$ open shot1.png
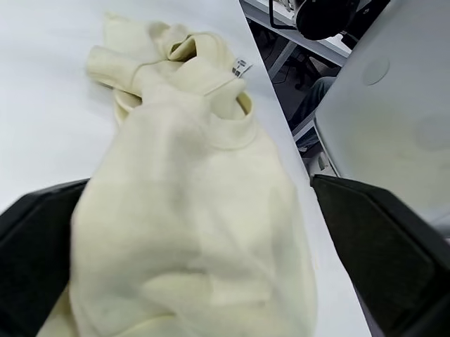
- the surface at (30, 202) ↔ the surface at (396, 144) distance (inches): 7.5
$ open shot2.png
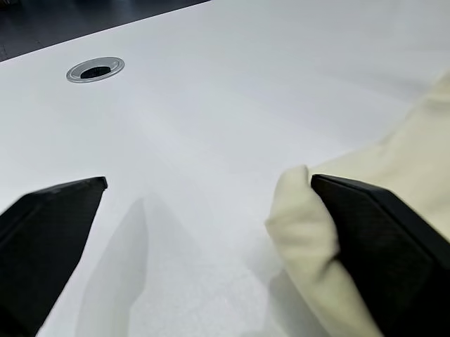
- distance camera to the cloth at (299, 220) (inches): 3.2
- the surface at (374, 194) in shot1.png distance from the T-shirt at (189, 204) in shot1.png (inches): 2.4
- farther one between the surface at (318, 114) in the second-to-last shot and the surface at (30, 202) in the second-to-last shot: surface at (318, 114) in the second-to-last shot
